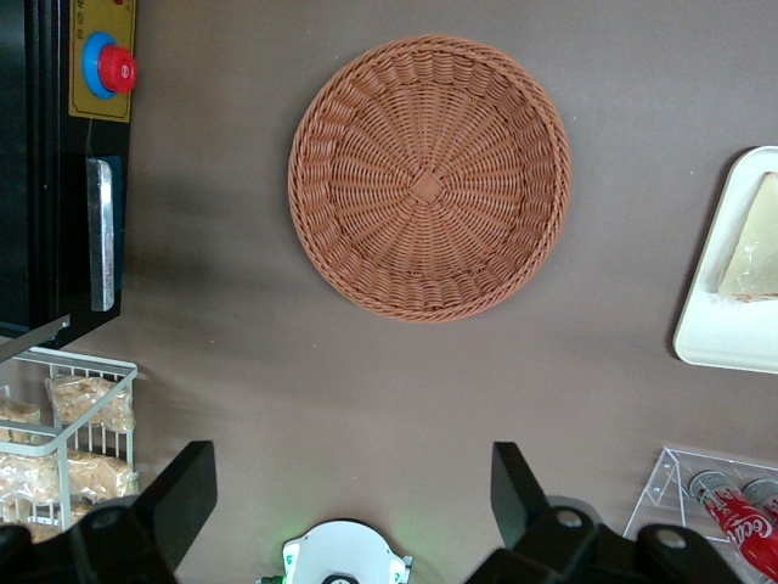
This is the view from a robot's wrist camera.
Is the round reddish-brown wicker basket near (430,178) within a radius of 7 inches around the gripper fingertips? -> no
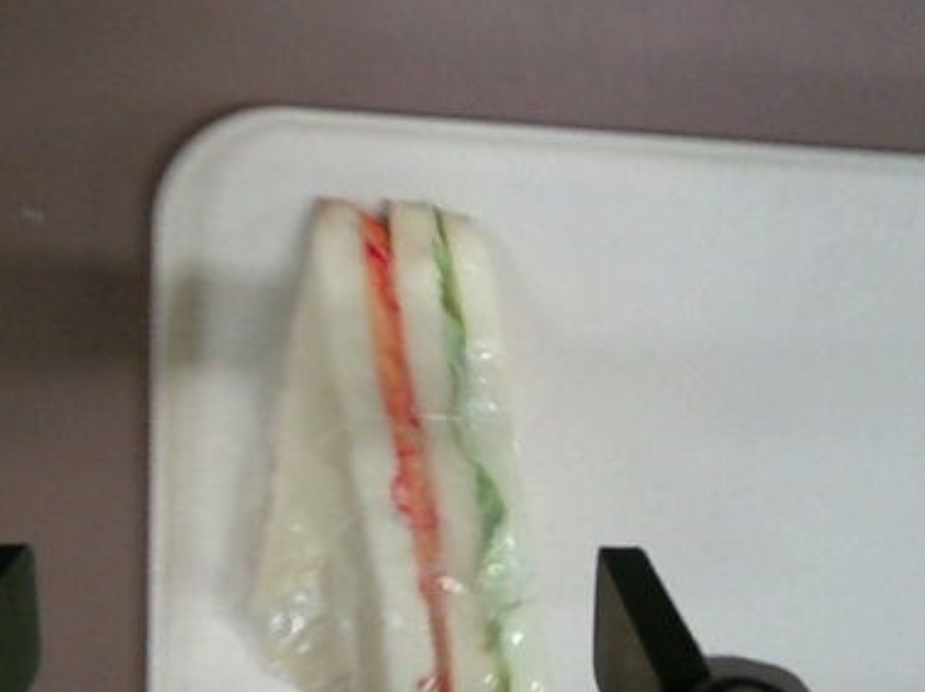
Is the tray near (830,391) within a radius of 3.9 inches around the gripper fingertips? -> no
